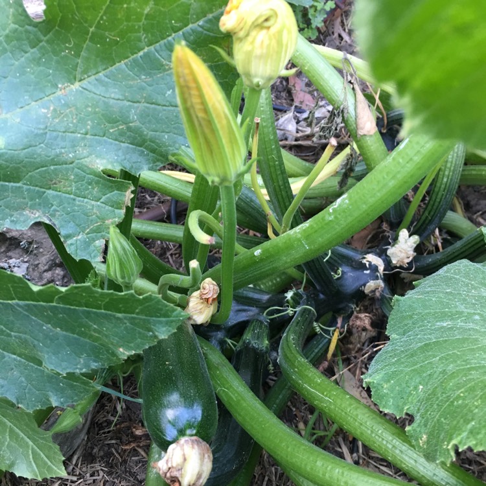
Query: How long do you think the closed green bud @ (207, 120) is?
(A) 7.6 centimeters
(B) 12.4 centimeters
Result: (A)
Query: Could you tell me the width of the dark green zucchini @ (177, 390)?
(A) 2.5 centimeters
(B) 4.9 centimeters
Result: (B)
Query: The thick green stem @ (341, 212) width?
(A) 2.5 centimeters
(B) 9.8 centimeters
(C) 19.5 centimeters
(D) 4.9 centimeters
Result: (A)
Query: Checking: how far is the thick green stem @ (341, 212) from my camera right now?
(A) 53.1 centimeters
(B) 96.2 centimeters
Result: (A)
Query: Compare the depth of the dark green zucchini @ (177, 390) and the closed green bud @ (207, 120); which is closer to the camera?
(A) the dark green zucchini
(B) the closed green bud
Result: (B)
